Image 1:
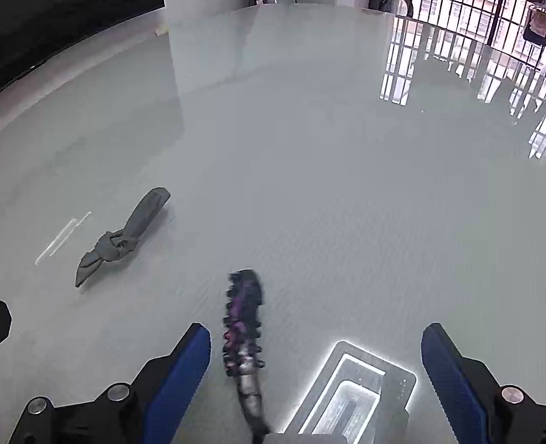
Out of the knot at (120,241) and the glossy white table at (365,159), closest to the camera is the knot.
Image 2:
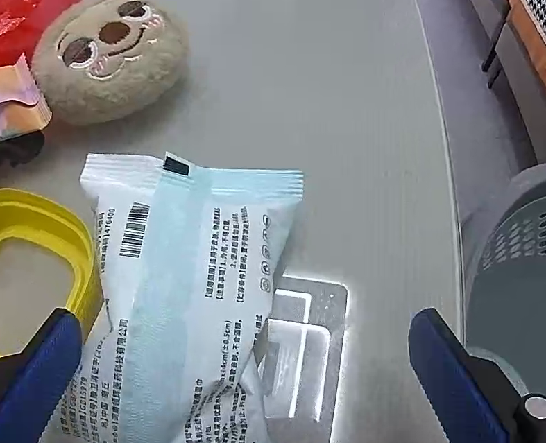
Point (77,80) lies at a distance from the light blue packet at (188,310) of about 4.1 inches.
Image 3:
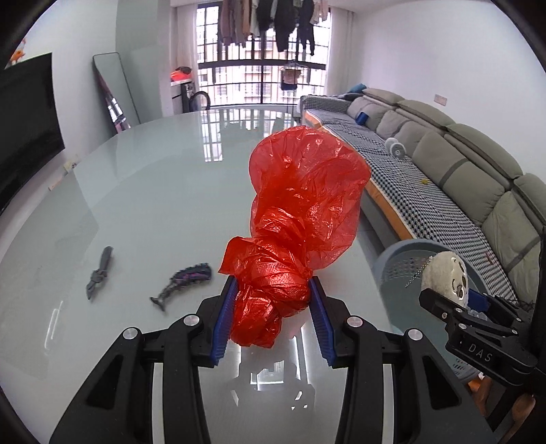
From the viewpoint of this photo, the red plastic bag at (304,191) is 4.7 inches away.
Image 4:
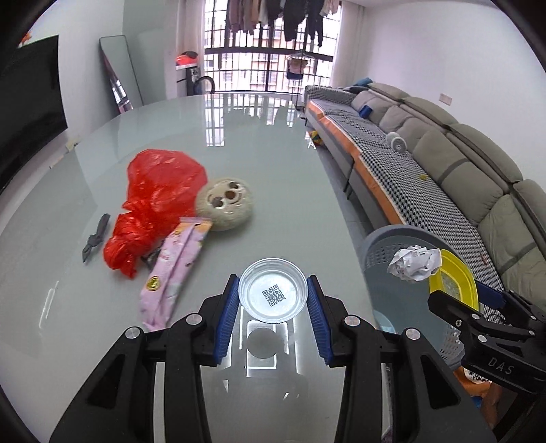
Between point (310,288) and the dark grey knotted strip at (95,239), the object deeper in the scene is the dark grey knotted strip at (95,239).
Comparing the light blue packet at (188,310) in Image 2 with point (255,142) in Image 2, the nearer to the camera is the light blue packet at (188,310) in Image 2.
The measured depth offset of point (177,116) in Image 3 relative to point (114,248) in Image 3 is 23.4 inches.
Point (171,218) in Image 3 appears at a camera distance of 11.2 inches.
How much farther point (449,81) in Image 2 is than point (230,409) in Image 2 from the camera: 47.8 inches.
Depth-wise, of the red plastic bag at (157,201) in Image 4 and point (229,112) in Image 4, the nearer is the red plastic bag at (157,201) in Image 4.
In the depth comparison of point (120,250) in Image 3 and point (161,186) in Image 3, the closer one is point (120,250) in Image 3.
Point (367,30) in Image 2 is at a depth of 9.1 inches.
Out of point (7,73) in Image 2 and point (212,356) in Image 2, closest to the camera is point (212,356) in Image 2.
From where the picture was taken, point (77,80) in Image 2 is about 6.0 inches away.
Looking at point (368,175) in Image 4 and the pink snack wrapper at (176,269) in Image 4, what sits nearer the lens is the pink snack wrapper at (176,269) in Image 4.
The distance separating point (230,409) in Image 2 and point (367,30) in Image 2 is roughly 8.5 inches.
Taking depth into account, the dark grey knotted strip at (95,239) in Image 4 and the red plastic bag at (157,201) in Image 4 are 4.4 inches apart.
